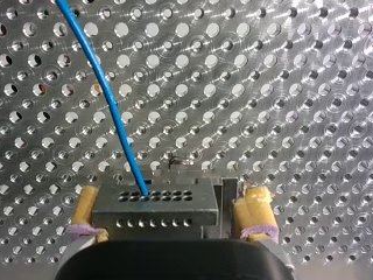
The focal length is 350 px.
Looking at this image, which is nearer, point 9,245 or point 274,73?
point 274,73

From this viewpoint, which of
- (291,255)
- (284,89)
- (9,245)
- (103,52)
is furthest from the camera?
(291,255)

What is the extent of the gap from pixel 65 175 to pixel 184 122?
0.352ft

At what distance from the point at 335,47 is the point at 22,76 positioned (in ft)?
0.735

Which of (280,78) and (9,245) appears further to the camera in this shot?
(9,245)

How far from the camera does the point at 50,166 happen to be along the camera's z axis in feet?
0.915

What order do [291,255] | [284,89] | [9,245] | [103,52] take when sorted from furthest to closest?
[291,255] > [9,245] > [284,89] > [103,52]

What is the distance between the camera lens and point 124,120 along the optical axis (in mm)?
266

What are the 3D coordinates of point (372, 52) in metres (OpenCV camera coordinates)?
(0.133, -0.062, 0.262)

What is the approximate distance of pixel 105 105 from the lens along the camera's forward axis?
0.857 ft

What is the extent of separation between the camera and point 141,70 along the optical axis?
25.3 centimetres

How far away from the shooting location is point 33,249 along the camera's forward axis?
303 millimetres

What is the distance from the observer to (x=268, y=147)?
0.285 m

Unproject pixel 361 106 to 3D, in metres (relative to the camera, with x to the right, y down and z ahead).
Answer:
(0.134, -0.025, 0.278)

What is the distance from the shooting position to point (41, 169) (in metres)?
0.276

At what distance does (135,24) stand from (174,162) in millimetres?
108

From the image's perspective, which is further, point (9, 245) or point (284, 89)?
point (9, 245)

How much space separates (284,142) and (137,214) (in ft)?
0.607

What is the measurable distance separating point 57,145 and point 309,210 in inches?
8.65

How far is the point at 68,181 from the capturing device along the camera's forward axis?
11.12 inches

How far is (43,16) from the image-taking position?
23.6cm

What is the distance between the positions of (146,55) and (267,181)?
14.4 cm

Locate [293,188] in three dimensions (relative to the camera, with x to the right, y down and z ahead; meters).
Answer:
(0.090, 0.041, 0.302)
